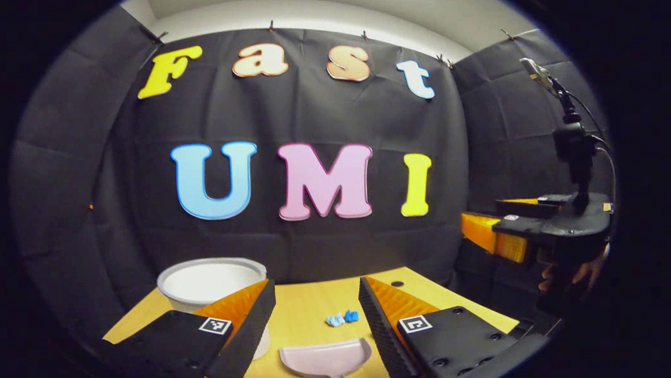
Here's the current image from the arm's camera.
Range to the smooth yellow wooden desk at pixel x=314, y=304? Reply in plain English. From the viewpoint of this photo, the smooth yellow wooden desk at pixel x=314, y=304 is 56.8 centimetres away.
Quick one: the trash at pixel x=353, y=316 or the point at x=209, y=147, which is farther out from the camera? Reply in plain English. Between the point at x=209, y=147 and the trash at pixel x=353, y=316, the one lying at greater depth is the point at x=209, y=147.
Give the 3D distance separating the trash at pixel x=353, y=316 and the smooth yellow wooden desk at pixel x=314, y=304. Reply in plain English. The segment joining the trash at pixel x=353, y=316 and the smooth yellow wooden desk at pixel x=314, y=304 has a length of 15.3 centimetres.
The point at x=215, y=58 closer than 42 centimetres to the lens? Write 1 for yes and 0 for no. 0
